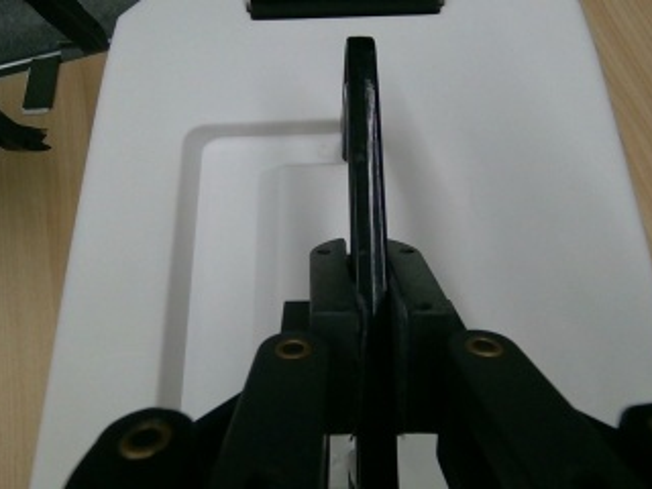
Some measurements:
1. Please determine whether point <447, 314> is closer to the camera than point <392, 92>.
yes
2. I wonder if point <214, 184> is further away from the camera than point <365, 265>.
yes
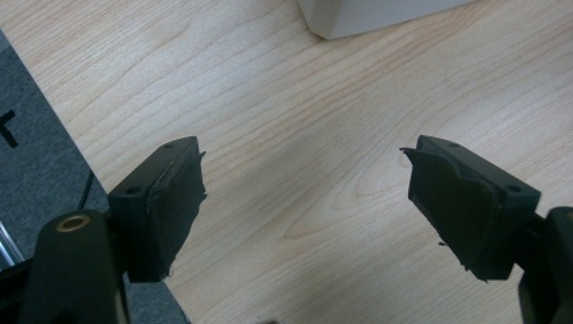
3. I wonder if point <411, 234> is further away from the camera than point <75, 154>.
no
